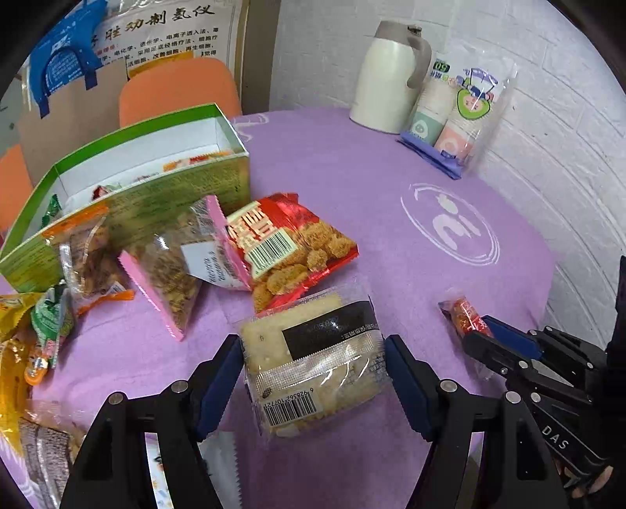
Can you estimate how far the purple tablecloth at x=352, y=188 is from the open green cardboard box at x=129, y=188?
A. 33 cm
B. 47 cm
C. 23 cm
C. 23 cm
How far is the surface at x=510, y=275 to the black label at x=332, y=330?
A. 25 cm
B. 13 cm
A. 25 cm
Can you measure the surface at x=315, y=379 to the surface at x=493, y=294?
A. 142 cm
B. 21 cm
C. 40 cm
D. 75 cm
B. 21 cm
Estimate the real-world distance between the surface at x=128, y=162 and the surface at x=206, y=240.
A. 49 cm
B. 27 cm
B. 27 cm
